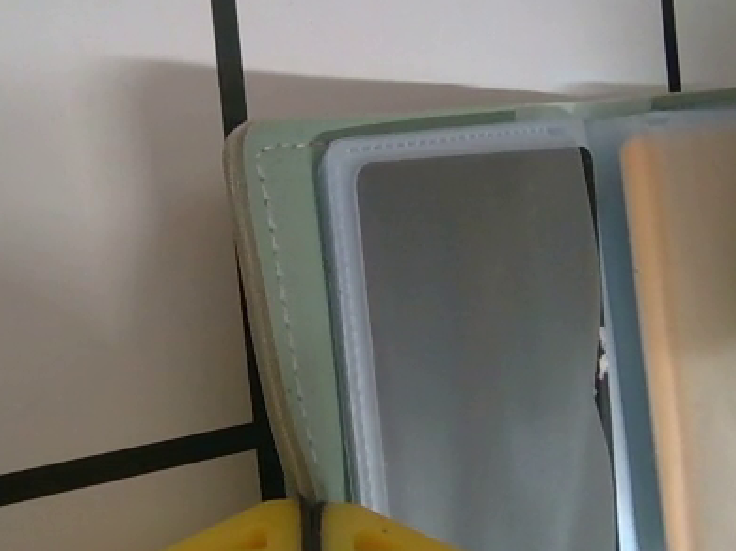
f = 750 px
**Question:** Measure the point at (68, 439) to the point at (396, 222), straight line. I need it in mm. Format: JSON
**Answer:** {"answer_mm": 52}

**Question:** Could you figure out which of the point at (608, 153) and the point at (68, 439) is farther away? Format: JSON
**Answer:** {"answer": "point at (608, 153)"}

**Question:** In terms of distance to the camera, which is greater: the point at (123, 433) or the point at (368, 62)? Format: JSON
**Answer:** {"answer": "point at (368, 62)"}

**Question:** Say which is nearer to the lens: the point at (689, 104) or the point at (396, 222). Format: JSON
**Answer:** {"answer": "point at (396, 222)"}

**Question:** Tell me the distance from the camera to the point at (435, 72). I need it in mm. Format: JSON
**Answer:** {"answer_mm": 127}

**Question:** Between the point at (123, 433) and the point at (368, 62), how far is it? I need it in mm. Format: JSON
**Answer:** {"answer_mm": 68}

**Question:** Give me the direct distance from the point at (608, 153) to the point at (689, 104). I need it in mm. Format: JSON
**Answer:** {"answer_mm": 31}

